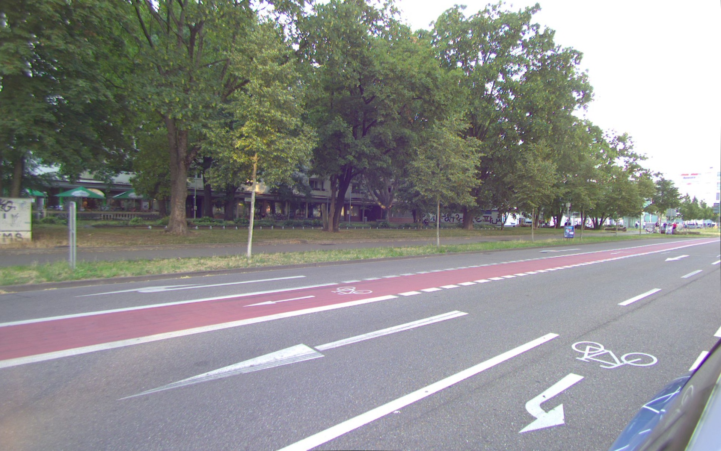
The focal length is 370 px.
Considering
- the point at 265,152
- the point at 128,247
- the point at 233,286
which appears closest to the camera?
the point at 233,286

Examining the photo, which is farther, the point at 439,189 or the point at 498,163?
the point at 498,163

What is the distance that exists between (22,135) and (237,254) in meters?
6.79

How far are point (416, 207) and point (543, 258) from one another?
504 inches

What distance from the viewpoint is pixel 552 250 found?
20346mm

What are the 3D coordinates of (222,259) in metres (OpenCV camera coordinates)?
(-4.36, 1.19, 12.17)

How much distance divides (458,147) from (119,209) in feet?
139

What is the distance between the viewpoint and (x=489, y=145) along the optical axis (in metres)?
26.2

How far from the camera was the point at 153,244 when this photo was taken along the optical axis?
47.3ft

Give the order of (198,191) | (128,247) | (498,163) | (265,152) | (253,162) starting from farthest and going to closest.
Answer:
(198,191) > (498,163) > (128,247) > (253,162) > (265,152)

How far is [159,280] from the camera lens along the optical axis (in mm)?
9006

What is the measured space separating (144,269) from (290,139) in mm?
5481

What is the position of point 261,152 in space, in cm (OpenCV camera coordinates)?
(-283, -198, 1119)

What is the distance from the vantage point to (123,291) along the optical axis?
25.2 ft

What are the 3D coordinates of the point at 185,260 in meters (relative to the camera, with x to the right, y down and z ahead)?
(-5.32, 1.17, 11.64)

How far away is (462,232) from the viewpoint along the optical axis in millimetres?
29140

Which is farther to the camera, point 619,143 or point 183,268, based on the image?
point 619,143

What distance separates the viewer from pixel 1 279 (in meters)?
7.93

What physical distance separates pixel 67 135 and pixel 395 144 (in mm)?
12544

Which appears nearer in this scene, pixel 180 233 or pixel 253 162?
pixel 253 162

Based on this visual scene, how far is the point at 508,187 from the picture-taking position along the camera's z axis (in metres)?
32.1

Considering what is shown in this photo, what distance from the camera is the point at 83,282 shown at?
8.35 m

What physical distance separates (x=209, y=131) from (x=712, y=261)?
19.5 meters
